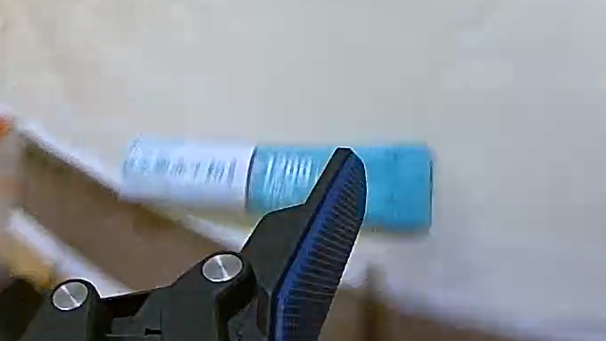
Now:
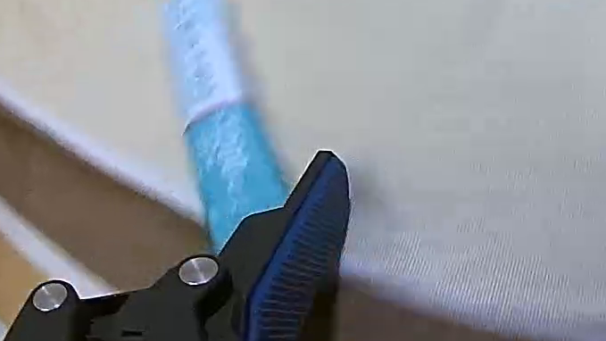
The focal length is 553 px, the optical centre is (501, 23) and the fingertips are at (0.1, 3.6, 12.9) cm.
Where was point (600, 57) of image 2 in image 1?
[575, 85]
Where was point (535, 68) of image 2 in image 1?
[518, 97]
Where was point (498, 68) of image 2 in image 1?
[486, 96]
